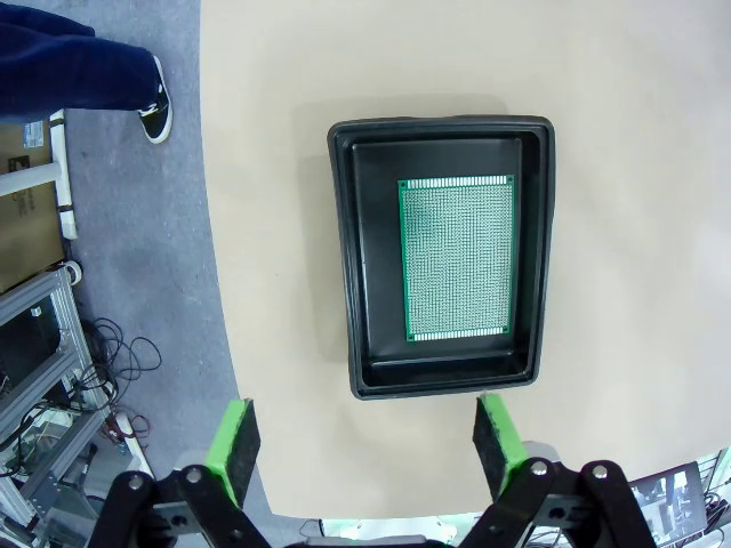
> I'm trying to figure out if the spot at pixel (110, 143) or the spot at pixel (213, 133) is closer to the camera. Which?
spot at pixel (213, 133)
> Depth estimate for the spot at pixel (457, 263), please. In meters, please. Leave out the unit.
0.282
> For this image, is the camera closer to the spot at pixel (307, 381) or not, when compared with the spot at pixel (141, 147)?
yes
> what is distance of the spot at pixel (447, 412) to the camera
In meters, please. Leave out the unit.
0.330
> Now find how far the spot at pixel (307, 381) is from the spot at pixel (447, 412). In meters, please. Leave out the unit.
0.120
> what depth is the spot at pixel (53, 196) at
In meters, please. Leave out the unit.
1.084
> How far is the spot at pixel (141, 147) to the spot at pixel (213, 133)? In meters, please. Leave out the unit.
1.053
